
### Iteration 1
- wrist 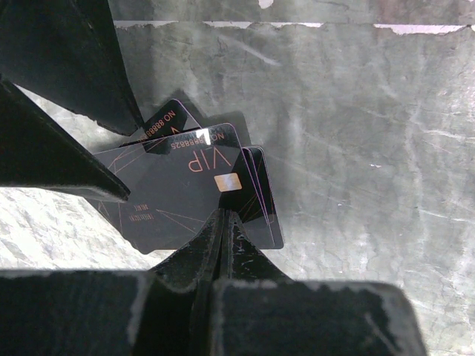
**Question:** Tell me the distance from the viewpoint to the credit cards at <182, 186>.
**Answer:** 0.150m

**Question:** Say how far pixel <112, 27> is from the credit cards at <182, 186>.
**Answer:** 0.071m

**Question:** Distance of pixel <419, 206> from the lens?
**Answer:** 0.126m


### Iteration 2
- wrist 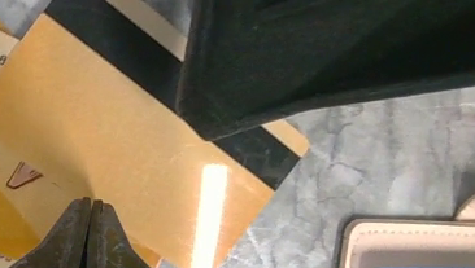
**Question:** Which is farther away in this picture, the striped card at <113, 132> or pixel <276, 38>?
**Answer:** the striped card at <113, 132>

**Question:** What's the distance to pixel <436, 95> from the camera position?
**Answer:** 0.194m

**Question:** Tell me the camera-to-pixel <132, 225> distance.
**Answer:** 0.159m

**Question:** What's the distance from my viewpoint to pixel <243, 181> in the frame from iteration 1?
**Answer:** 0.140m

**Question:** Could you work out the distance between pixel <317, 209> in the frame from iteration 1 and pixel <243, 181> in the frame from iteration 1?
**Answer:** 0.035m


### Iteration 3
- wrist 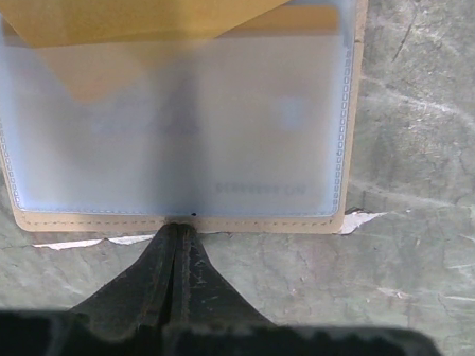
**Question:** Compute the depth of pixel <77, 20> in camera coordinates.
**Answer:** 0.109m

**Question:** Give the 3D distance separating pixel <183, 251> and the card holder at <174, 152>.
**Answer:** 0.027m

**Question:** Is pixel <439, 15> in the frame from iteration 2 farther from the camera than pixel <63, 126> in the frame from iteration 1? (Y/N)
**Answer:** N

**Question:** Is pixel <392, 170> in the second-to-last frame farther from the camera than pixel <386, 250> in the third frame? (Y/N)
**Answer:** Y

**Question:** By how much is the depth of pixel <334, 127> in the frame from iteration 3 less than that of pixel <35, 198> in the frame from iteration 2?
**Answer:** 0.025m

